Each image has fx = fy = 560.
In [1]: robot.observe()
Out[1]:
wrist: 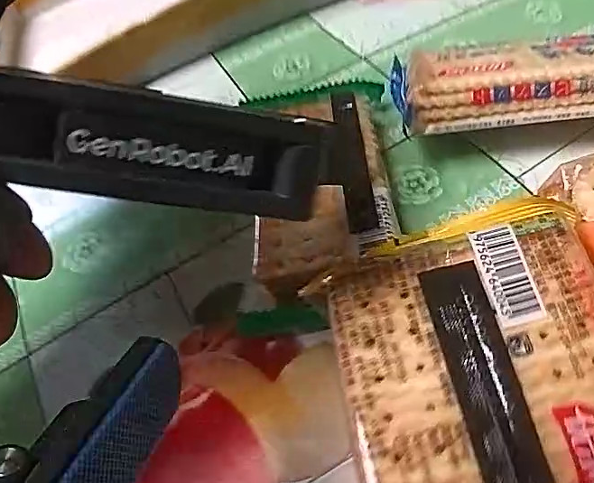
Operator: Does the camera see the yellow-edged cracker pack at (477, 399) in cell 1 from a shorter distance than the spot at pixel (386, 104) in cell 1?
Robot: Yes
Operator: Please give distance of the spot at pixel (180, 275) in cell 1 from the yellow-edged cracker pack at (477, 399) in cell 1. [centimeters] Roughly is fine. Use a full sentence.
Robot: Taking depth into account, the spot at pixel (180, 275) in cell 1 and the yellow-edged cracker pack at (477, 399) in cell 1 are 12 cm apart.
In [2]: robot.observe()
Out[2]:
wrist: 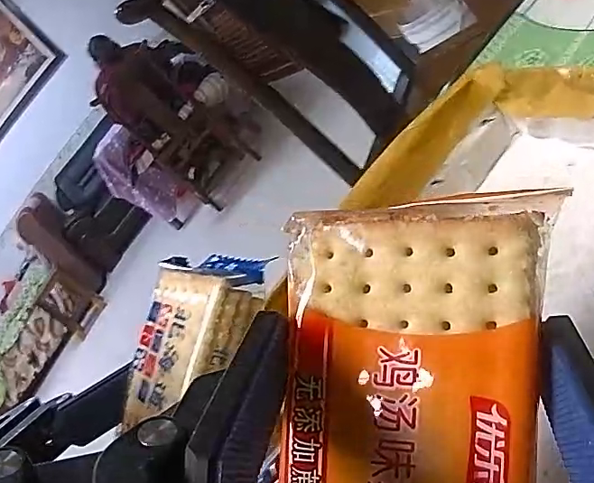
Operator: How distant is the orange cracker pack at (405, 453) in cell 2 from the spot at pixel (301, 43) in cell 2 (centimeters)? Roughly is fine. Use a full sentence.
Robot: The spot at pixel (301, 43) in cell 2 and the orange cracker pack at (405, 453) in cell 2 sit about 94 cm from each other.
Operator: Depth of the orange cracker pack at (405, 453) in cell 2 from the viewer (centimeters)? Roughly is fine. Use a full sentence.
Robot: The distance from the camera to the orange cracker pack at (405, 453) in cell 2 is 10 cm.
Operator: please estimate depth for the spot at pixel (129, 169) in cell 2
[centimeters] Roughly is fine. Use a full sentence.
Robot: The camera is separated from the spot at pixel (129, 169) in cell 2 by 323 cm.
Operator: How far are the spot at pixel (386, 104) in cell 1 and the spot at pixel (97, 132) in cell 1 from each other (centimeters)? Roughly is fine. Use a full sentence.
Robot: The estimated distance from the spot at pixel (97, 132) in cell 1 to the spot at pixel (386, 104) in cell 1 is 16 cm.
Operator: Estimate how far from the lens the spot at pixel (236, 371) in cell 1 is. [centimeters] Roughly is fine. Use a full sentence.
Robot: Seen from the camera, the spot at pixel (236, 371) in cell 1 lies at a depth of 17 cm.
